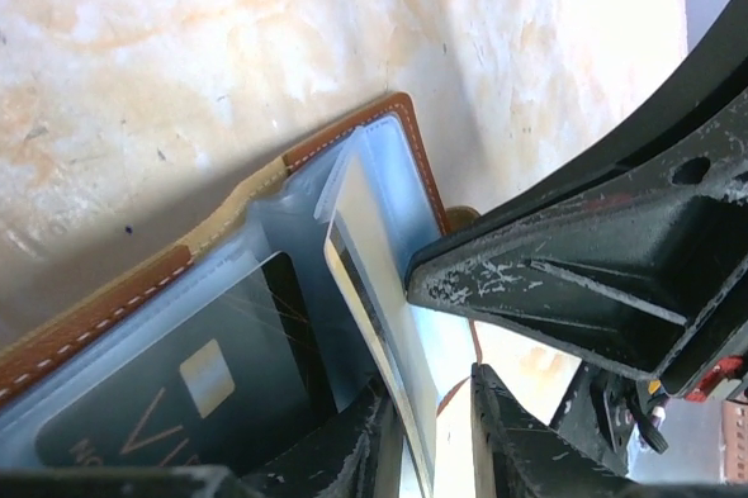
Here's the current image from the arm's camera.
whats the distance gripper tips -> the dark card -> Distance is 5.9 cm.
